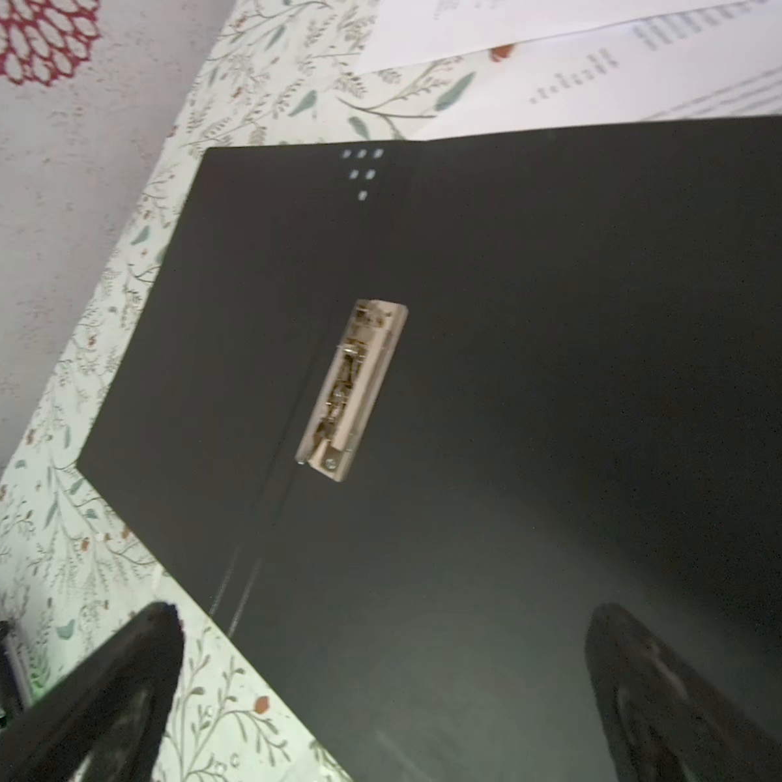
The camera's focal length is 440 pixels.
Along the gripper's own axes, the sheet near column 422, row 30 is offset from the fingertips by 1.2 inches right, 6.1 inches up and 12.6 inches forward.
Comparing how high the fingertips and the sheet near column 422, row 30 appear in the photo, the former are lower.
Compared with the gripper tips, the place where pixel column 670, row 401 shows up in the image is higher.
